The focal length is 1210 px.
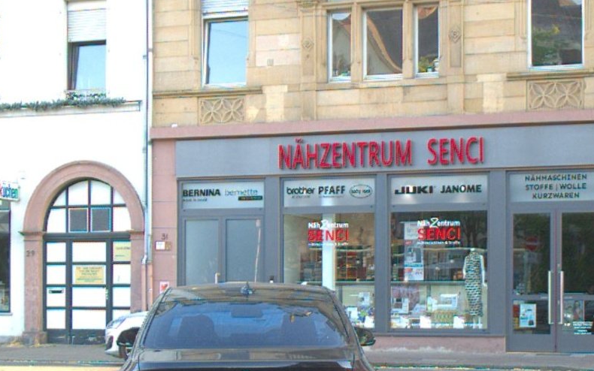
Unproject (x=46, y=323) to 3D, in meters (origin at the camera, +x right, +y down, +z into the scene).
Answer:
(-5.78, 3.03, 28.00)

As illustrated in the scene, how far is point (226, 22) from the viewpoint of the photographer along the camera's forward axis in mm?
27253

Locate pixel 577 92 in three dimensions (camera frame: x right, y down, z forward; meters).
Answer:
(5.58, -1.76, 24.23)

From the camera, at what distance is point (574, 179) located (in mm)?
24116

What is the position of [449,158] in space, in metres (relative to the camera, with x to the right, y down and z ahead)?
(3.12, -0.51, 24.85)

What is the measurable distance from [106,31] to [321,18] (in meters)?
5.21

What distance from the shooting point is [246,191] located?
2659cm

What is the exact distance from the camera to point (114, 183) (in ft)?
89.8

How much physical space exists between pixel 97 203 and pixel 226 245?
135 inches

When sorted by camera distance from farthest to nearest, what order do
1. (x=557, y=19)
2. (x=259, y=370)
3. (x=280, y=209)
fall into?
(x=557, y=19), (x=280, y=209), (x=259, y=370)

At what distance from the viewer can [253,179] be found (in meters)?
26.4

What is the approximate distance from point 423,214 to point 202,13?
22.2 ft

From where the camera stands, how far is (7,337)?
1108 inches

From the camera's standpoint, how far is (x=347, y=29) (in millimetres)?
30703

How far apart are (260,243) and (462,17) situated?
6257mm

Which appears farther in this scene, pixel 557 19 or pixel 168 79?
pixel 557 19

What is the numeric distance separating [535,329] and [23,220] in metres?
12.2

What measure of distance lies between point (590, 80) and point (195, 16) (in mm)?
8743

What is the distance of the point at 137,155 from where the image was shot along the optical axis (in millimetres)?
27303

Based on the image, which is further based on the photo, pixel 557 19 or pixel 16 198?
pixel 557 19

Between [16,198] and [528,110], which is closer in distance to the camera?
[528,110]

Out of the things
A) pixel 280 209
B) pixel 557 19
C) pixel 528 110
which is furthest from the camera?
pixel 557 19

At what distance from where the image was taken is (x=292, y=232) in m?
27.5
